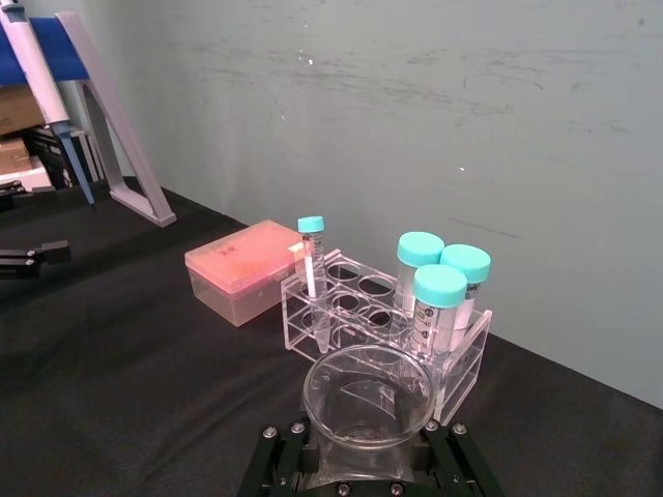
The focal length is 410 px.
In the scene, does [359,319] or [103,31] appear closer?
[359,319]

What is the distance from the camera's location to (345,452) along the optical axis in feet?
0.42

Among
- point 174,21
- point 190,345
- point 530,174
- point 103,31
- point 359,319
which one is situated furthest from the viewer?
point 103,31

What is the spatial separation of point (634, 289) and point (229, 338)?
53.6cm

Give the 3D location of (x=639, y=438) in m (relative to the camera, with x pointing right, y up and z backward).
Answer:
(0.228, -0.140, -0.298)

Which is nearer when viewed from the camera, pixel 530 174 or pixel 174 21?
pixel 530 174

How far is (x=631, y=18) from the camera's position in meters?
0.45

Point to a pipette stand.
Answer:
(113,136)

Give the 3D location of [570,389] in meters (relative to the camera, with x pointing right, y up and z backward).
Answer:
(0.198, -0.116, -0.333)

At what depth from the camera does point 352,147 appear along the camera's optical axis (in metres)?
0.76

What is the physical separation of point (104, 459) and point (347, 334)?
0.21 meters

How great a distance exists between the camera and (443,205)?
68.7cm

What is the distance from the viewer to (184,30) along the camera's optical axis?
3.093 ft

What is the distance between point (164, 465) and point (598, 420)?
32.7 centimetres

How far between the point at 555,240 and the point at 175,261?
531 millimetres

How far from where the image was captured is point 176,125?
112.3cm

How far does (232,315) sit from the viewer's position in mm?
401

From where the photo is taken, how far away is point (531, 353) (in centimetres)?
36.9
